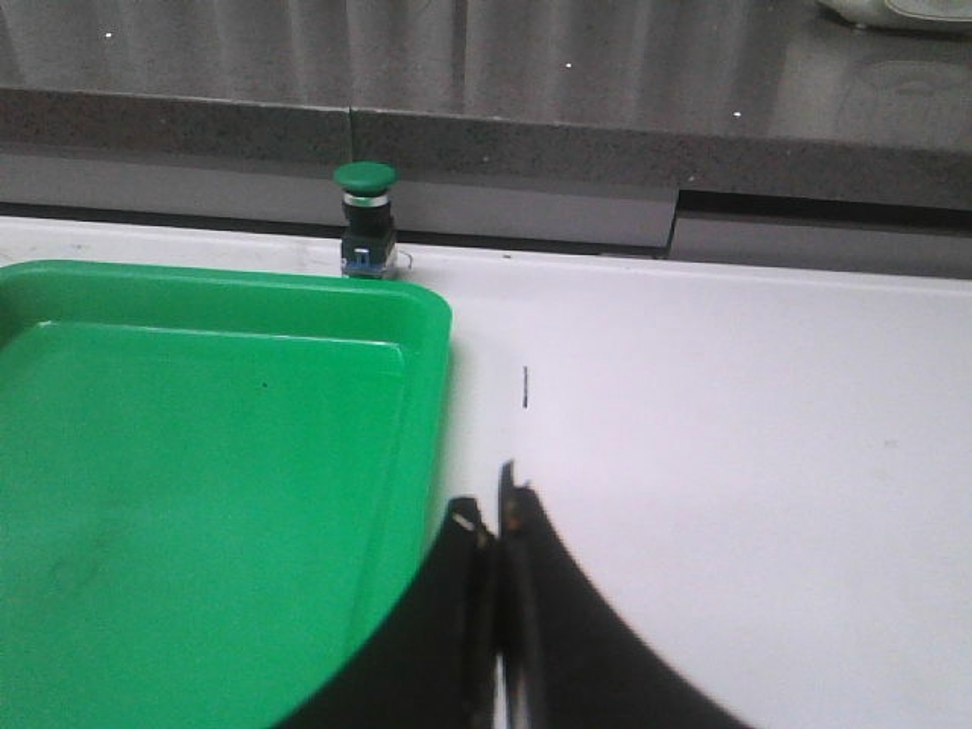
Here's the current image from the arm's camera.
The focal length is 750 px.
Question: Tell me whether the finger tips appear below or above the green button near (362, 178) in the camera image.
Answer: below

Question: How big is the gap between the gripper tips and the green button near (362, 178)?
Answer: about 36.3 centimetres

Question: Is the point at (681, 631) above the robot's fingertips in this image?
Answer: no

